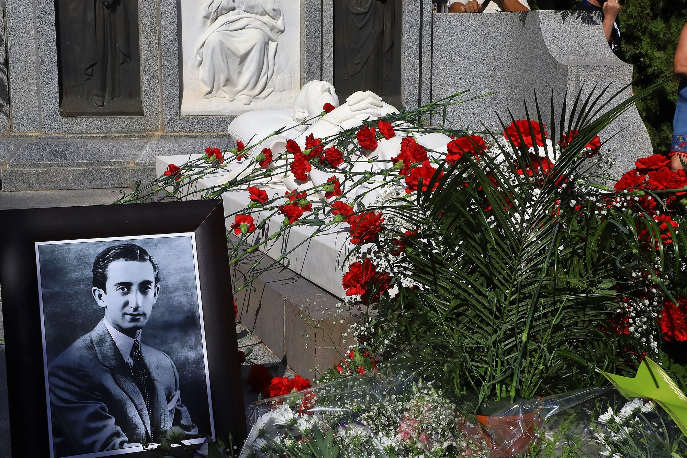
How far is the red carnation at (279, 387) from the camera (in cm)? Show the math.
Endpoints: (268, 388), (290, 389)
True span ≈ 6.3 cm
Apparent span = sqrt((290 - 268)^2 + (389 - 388)^2) = 22 px
Focal length ≈ 670 px
Depth = focal length * true span / apparent span = 670 * 6.3 / 22 = 191.9 cm
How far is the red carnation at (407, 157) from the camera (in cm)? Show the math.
Endpoints: (393, 164), (421, 145)
True span ≈ 13.4 cm
Apparent span = sqrt((421 - 393)^2 + (164 - 145)^2) = 34 px
Depth = focal length * true span / apparent span = 670 * 13.4 / 34 = 264.1 cm
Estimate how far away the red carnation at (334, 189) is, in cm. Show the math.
Endpoints: (331, 176), (336, 196)
True span ≈ 9.6 cm
Apparent span = sqrt((336 - 331)^2 + (196 - 176)^2) = 21 px
Depth = focal length * true span / apparent span = 670 * 9.6 / 21 = 306.3 cm
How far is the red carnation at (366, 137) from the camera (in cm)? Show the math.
Endpoints: (366, 125), (366, 149)
True span ≈ 12.7 cm
Apparent span = 149 - 125 = 24 px
Depth = focal length * true span / apparent span = 670 * 12.7 / 24 = 354.5 cm
